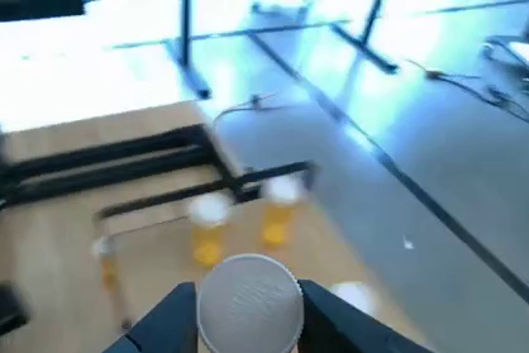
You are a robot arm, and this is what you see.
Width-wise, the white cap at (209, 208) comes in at 3 centimetres.
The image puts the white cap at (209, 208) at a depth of 30 centimetres.
